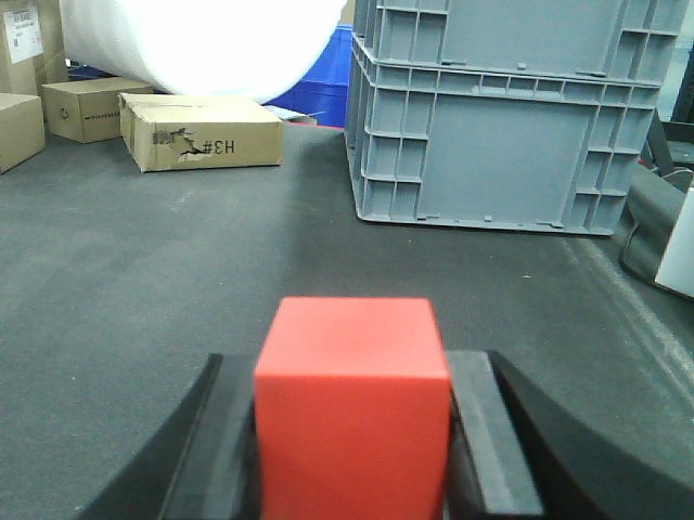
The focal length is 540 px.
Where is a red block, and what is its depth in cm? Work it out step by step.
Position in the image: (352, 378)
Opposite edges: (256, 408), (449, 408)
Apparent size = 449 − 256 = 193 px
Real size ≈ 3.2 cm
Depth = focal length × real size / apparent size = 540 × 3.2 / 193 = 9.0 cm
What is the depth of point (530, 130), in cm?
74.4
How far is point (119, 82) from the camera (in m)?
1.111
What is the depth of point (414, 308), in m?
0.112
